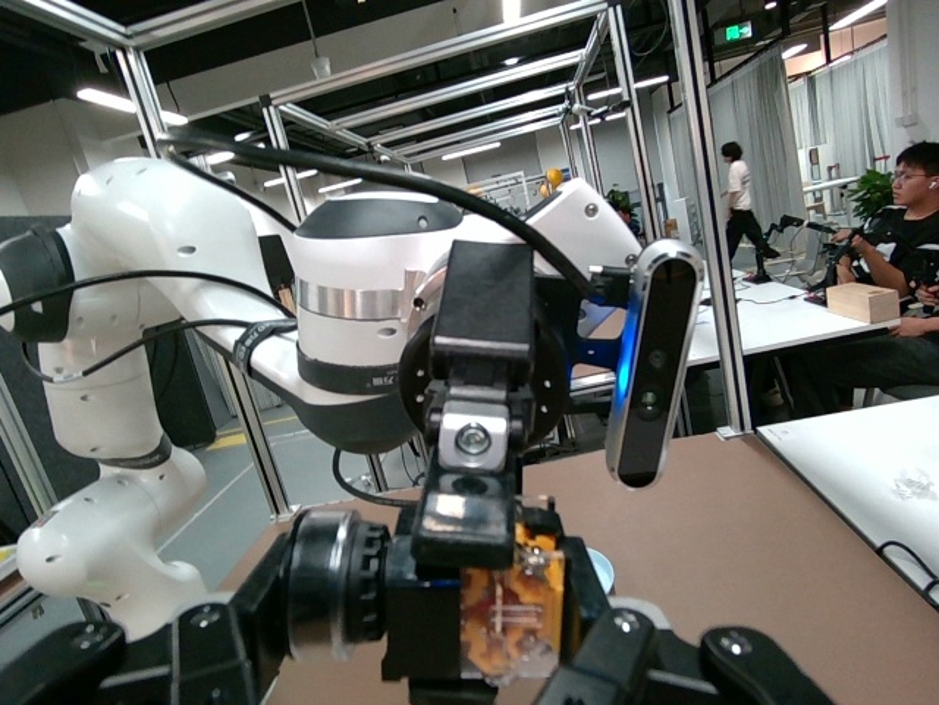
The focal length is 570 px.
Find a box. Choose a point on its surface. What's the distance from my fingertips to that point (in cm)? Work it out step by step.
Where the fingertips would meet: at (435, 561), depth ≈ 16.4 cm
Box: at (861, 301), depth ≈ 203.9 cm
Ahead = object depth − fingertip depth = 203.9 − 16.4 = 187.5 cm
Right of the fingertips ≈ 142.0 cm
Down from the fingertips ≈ -25.2 cm
Distance = √(ahead² + right² + down²) = √(187.5² + 142.0² + (-25.2)²) = 236.5 cm
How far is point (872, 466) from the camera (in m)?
1.043
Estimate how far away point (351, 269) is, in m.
0.277
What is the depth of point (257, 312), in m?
0.415
